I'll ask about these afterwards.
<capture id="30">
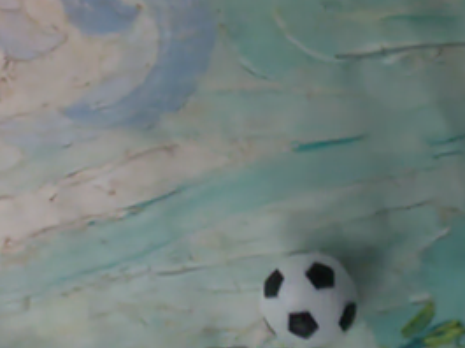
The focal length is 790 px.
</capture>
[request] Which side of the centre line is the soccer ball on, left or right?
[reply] right
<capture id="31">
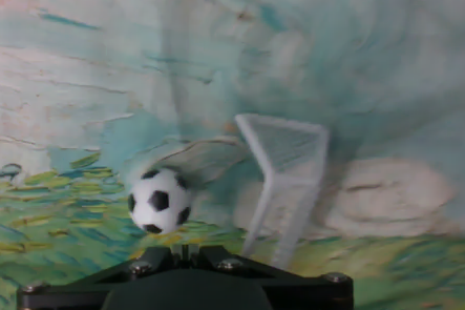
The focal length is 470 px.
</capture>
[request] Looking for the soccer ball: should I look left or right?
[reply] left
